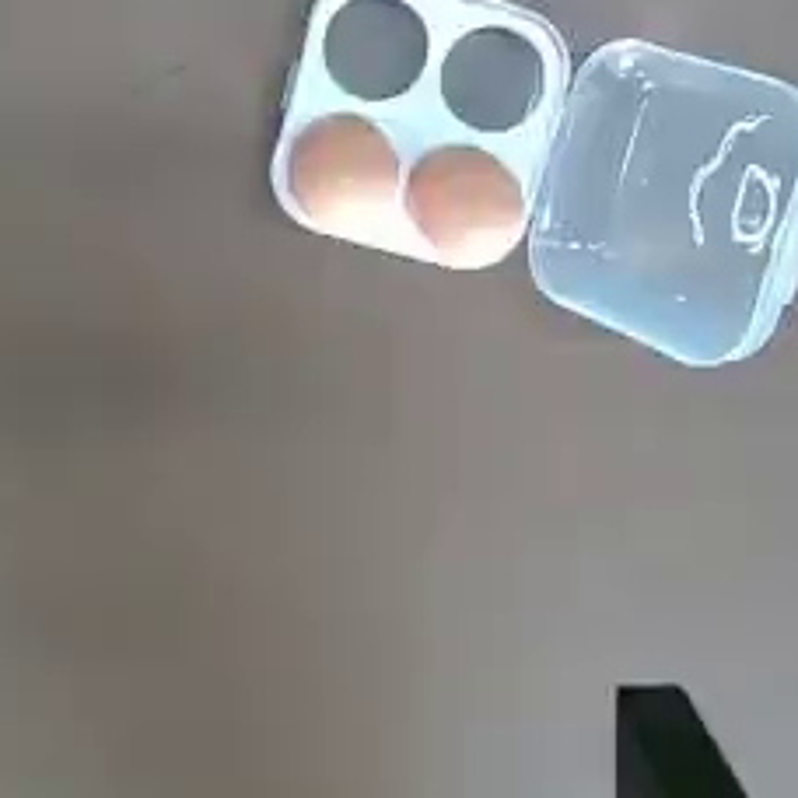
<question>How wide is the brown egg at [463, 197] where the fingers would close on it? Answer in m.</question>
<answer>0.040 m</answer>
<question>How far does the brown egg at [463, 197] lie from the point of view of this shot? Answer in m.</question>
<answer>0.514 m</answer>
